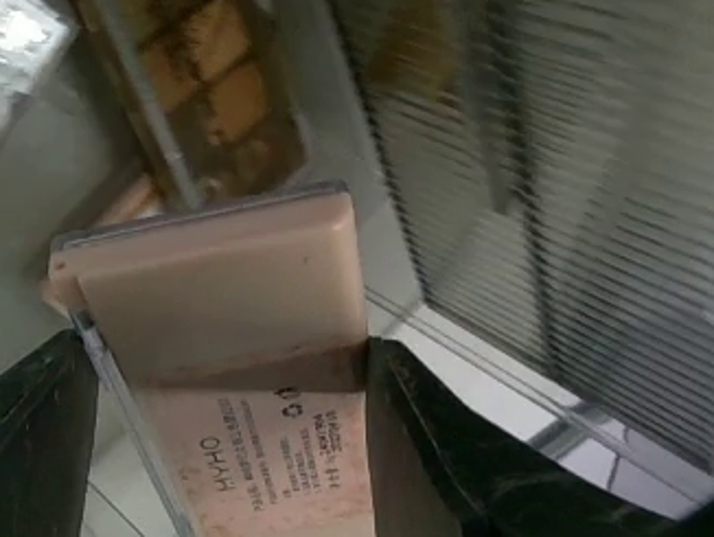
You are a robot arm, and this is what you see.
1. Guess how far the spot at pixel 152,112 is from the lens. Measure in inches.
Looks like 8.5 in.
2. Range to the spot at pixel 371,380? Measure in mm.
The depth is 125 mm.
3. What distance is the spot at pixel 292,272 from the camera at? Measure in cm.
13.0 cm, roughly.
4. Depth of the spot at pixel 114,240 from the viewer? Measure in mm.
127 mm or so.
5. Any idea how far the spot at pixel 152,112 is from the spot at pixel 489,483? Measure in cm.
Roughly 16.0 cm.
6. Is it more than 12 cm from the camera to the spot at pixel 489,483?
No.
